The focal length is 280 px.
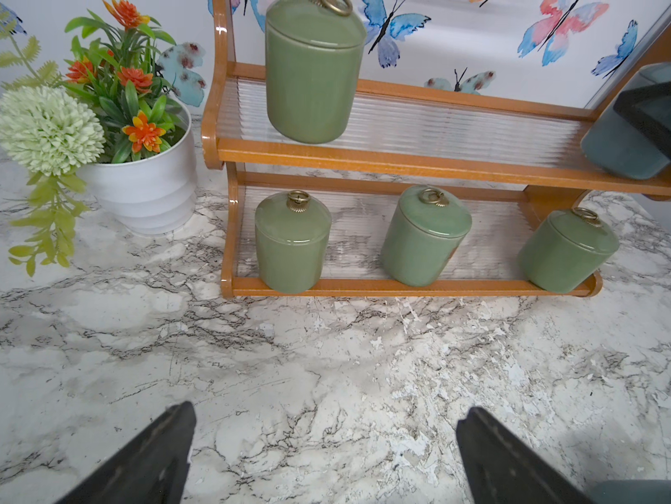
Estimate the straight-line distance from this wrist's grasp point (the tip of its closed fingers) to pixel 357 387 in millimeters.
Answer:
213

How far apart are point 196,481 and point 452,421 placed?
0.243m

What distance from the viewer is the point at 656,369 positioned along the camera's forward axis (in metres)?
0.370

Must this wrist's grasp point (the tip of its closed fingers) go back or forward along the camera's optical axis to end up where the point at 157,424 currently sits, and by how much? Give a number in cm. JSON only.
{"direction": "back", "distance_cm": 1.8}

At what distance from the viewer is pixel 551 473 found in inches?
2.68

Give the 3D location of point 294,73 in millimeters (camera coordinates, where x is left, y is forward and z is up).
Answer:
(29, 200, 118)

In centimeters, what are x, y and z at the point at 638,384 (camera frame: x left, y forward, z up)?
(-36.5, 35.4, -15.0)

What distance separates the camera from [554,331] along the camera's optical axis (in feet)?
1.229

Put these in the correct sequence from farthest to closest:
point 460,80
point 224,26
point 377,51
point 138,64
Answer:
point 460,80, point 377,51, point 138,64, point 224,26

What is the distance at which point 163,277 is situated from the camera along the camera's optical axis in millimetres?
317

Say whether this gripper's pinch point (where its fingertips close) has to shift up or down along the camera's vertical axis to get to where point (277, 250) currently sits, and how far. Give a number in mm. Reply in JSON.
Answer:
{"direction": "up", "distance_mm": 53}

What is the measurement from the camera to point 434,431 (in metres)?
0.282

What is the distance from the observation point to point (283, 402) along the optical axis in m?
0.270

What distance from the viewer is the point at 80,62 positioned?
24.3 cm

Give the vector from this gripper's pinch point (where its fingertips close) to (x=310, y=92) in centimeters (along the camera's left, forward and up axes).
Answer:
(1.4, 11.5, 16.2)

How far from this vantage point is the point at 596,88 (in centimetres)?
67.7

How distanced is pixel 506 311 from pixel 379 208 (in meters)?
0.215

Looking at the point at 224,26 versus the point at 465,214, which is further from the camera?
the point at 465,214

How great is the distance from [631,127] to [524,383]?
0.257 m

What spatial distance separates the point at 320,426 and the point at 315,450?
18 mm

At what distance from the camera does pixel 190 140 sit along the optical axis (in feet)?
0.977

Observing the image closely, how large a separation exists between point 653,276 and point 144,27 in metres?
0.740

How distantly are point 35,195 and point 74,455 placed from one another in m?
0.200

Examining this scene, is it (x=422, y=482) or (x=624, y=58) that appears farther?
(x=624, y=58)

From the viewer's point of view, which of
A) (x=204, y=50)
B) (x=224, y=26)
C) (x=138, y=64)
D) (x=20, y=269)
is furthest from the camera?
(x=204, y=50)

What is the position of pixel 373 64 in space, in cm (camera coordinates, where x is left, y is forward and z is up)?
(-6.7, 50.5, 30.8)

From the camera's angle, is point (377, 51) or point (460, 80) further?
point (460, 80)
